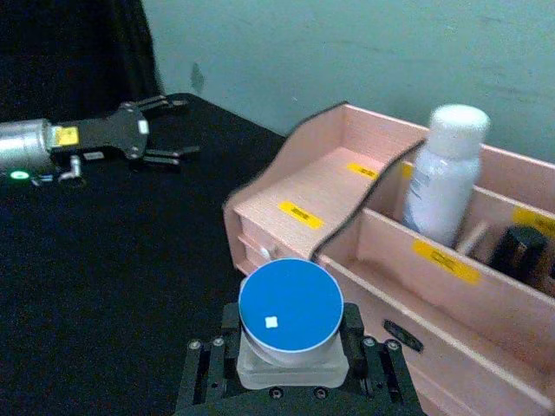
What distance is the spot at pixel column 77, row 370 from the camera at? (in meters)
0.300 meters from the camera.
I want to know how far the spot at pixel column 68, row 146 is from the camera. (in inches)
Roughly 13.7 inches from the viewpoint.
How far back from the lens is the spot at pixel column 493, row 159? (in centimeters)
Close to 29.8 centimeters.
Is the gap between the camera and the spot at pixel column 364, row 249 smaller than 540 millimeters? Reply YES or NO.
YES
